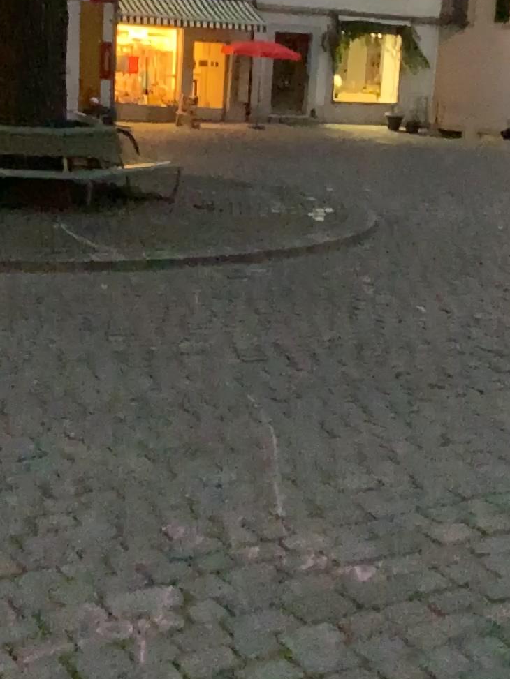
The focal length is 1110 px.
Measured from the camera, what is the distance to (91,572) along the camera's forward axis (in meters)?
3.16

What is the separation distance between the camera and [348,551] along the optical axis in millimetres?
3363

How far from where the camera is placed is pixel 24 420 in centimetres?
444

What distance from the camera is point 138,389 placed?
194 inches

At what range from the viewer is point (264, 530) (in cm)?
350

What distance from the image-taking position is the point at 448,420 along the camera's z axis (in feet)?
15.4

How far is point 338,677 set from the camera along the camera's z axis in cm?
265

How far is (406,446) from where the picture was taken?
4.35 m
